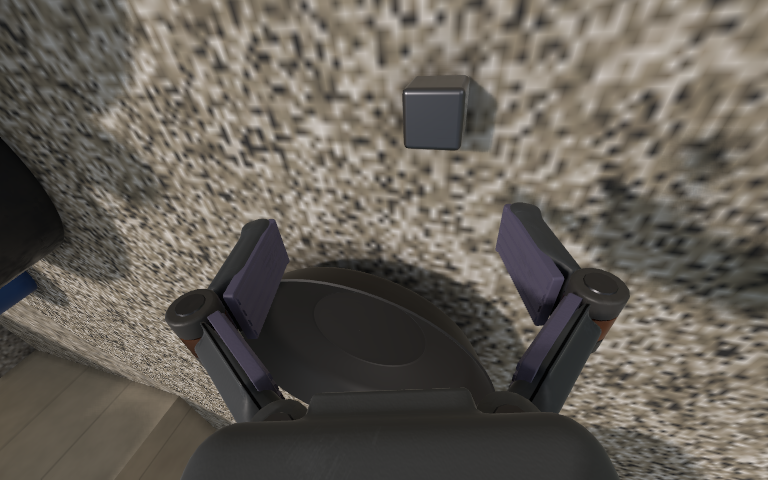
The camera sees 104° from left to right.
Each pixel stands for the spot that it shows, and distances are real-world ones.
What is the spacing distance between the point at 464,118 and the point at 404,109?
5.0 centimetres

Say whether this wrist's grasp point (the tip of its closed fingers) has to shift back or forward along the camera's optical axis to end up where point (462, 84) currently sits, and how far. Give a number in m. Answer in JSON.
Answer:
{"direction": "forward", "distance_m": 0.099}

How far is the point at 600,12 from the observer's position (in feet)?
0.71

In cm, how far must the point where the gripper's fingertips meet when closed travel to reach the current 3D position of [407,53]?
20.6

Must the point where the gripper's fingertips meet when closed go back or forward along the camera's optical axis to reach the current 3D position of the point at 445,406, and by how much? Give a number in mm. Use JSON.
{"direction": "back", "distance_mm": 79}

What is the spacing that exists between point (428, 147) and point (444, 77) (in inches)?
2.34

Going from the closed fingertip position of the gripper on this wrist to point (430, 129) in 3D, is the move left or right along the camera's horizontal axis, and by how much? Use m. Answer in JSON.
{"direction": "right", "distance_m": 0.036}

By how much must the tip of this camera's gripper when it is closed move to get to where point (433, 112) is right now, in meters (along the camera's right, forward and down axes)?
(0.037, 0.105, -0.098)

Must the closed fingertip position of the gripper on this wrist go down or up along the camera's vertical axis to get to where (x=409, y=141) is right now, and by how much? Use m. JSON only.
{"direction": "up", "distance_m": 0.082}

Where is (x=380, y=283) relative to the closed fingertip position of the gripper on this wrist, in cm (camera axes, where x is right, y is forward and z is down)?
(-0.7, 24.5, 5.8)

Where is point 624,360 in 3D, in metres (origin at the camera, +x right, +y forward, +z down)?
(0.337, 0.426, 0.169)

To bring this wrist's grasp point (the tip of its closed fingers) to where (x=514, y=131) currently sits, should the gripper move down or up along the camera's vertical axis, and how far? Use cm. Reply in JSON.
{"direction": "up", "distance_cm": 9.7}

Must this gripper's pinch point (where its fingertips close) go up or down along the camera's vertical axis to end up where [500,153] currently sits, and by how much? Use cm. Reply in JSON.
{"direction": "up", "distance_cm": 8.1}

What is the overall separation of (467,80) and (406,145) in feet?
0.23

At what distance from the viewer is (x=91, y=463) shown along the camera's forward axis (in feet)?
3.71

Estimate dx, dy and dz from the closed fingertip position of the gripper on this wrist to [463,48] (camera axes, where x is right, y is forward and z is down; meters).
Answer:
(0.063, 0.115, -0.155)

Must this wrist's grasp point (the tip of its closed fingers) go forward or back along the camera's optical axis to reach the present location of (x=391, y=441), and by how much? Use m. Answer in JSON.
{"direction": "back", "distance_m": 0.087}

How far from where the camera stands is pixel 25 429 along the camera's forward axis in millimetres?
1243

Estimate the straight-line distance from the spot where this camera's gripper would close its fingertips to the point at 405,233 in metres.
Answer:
0.26

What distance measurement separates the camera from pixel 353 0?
0.826 ft
